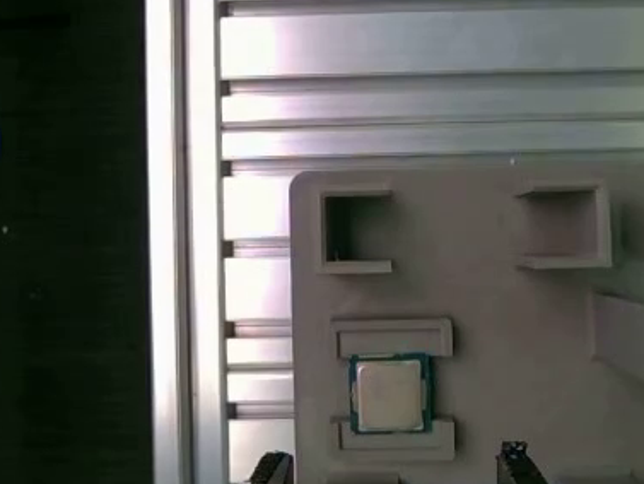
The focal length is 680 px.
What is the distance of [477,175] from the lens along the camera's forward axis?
322 millimetres

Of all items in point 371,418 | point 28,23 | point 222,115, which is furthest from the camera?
point 28,23

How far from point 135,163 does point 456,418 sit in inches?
38.84

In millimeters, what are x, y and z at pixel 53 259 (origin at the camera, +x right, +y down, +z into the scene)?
(-472, 29, 1216)

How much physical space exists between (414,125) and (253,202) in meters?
0.088

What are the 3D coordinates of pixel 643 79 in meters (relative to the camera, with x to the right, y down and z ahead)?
(0.159, -0.080, 0.321)

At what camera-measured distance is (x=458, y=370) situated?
1.062ft

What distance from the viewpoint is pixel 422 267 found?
12.76 inches

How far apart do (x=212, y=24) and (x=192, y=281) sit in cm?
12.8

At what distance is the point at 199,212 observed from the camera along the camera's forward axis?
338 millimetres

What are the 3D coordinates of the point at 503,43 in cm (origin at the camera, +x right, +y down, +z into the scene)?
(9.0, -9.8, 32.5)

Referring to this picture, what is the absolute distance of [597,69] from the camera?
0.323 metres

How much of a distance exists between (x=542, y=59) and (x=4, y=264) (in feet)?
3.699

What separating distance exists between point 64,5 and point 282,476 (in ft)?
4.089

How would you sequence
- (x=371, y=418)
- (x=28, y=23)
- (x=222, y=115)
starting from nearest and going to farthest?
(x=371, y=418), (x=222, y=115), (x=28, y=23)

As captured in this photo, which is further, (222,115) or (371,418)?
(222,115)

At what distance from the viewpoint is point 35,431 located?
1220 millimetres

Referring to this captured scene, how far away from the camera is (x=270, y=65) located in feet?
1.096

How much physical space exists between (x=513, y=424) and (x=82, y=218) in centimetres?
103.4

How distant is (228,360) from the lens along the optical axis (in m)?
0.340

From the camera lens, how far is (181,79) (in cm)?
34.2
